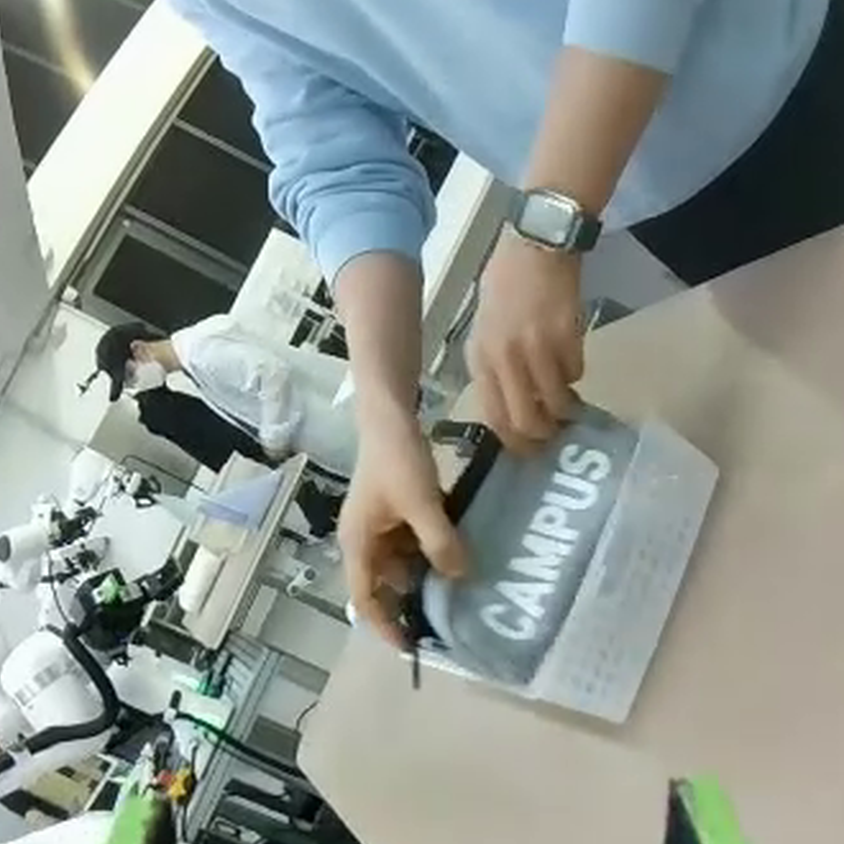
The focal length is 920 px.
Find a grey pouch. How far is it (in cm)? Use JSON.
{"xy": [579, 530], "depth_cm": 59.8}
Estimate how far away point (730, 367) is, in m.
0.661
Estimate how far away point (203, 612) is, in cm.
270.3
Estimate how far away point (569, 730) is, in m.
0.649
